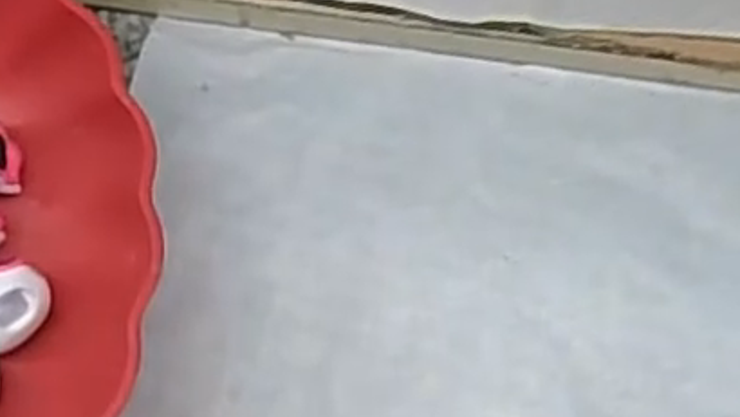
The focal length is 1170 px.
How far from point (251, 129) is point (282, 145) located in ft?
0.034

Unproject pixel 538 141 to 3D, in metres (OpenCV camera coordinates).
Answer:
(0.049, -0.019, 0.342)

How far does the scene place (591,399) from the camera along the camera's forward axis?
1.012 ft

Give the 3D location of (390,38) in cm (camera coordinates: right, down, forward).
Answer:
(0.6, -5.1, 35.4)

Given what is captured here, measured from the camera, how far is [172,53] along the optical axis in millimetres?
353

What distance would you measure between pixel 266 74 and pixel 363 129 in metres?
0.035

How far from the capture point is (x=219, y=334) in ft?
1.044

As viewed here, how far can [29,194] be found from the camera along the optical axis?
0.338 m

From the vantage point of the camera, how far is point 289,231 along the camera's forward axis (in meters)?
0.331

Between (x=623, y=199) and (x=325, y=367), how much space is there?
98 mm

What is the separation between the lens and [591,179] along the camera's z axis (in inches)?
13.30

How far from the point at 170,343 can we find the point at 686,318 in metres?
0.141

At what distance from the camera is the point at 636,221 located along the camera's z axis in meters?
0.332

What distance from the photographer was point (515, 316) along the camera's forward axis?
1.046 ft

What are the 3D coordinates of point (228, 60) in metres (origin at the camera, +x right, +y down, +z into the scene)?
(-0.042, -0.044, 0.353)

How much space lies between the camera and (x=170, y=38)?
35.5 centimetres
